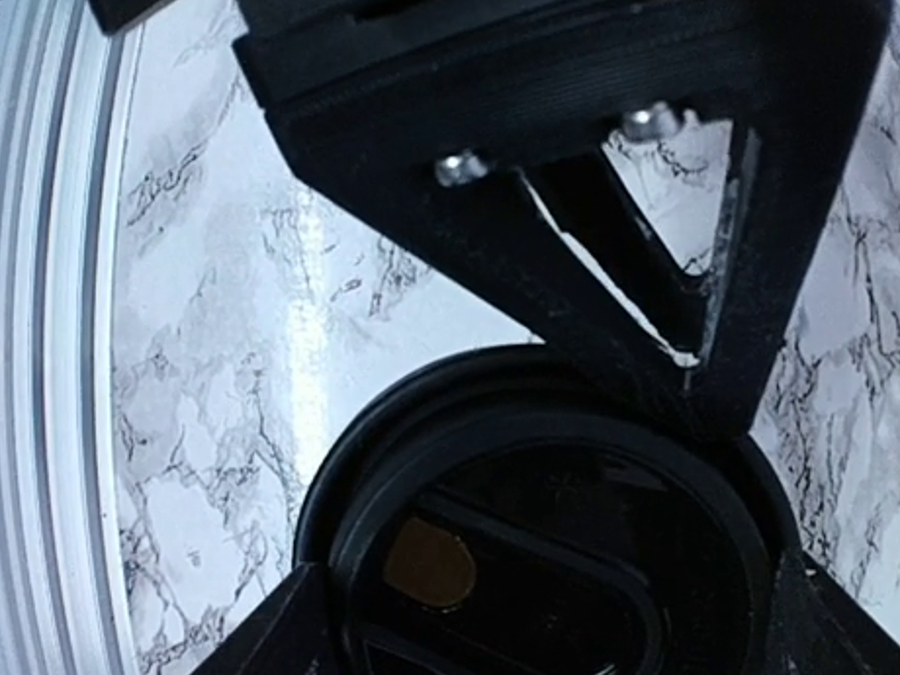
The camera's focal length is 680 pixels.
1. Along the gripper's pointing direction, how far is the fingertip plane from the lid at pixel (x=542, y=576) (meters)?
about 0.007 m
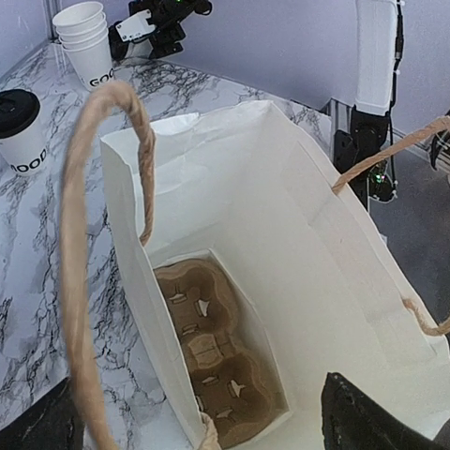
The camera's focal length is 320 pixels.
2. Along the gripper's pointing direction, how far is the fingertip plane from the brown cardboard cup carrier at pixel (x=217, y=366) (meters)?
about 0.172 m
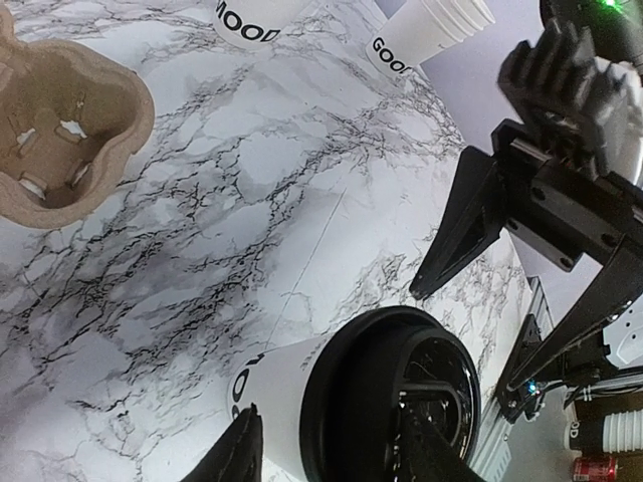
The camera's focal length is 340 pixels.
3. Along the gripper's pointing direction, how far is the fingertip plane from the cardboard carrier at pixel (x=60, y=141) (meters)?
about 0.104 m
